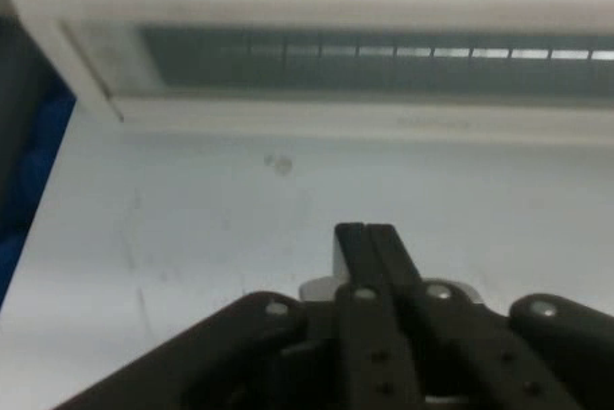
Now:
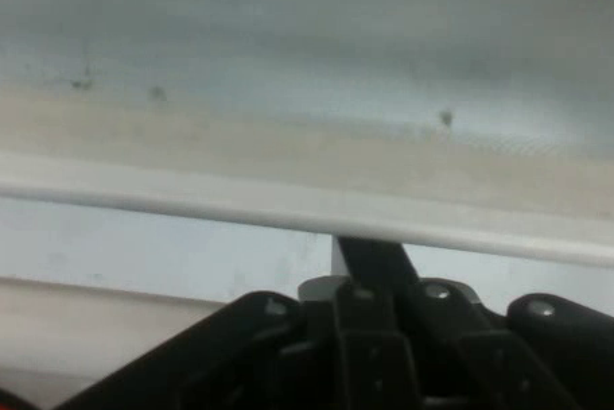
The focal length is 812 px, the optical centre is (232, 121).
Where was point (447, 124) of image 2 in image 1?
hidden
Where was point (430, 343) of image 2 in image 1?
on the gripper
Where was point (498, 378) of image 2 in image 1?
on the gripper
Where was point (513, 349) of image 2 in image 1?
on the gripper
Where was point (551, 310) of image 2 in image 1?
on the gripper
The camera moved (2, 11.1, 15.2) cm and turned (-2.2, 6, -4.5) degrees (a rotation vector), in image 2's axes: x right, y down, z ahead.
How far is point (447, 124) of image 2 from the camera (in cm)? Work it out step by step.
Match in image 1: hidden, so can't triangulate
Estimated depth ~ 38.2 cm
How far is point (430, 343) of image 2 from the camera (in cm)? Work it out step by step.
Match in image 1: it moves with the camera, so can't triangulate
Estimated depth ~ 12.7 cm
